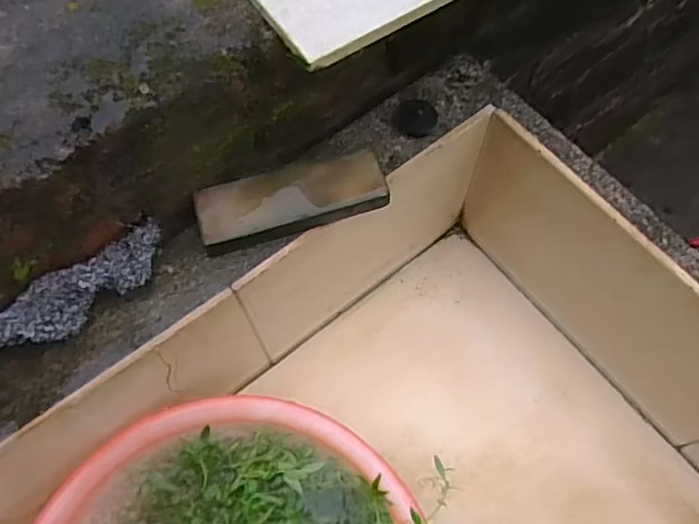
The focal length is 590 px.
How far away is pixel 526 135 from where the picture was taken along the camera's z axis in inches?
19.95

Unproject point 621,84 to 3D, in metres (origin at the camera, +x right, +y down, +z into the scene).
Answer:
(0.486, -0.317, 1.056)

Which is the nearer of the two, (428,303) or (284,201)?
(284,201)

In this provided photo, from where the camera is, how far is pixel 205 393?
1.841 feet

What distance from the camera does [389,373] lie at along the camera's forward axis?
63.7 centimetres

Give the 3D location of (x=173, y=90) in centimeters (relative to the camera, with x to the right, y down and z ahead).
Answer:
(-11.6, -11.3, 39.0)

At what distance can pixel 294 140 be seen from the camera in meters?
0.507

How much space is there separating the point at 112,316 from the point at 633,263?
0.423 m

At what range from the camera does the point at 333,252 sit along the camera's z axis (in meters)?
0.514

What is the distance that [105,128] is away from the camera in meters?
0.375

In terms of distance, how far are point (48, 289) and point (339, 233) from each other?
0.220 meters

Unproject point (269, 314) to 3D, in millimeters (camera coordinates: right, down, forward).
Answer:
(-73, 48, 536)

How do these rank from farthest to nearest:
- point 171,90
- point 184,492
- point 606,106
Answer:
point 606,106, point 184,492, point 171,90

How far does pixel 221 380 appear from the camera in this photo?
0.573 metres

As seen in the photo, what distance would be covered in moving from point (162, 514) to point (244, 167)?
30.0cm

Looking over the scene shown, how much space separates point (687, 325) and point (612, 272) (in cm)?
7.6

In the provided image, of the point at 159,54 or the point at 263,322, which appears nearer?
the point at 159,54

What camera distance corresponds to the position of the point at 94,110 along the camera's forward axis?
38.0 cm

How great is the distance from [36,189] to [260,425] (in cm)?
25.8

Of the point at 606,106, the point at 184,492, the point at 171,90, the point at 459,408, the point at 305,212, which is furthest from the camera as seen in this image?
the point at 606,106

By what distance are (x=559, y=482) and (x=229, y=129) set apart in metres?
0.457

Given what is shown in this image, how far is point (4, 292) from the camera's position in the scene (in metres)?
0.409

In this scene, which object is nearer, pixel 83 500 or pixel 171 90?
pixel 171 90
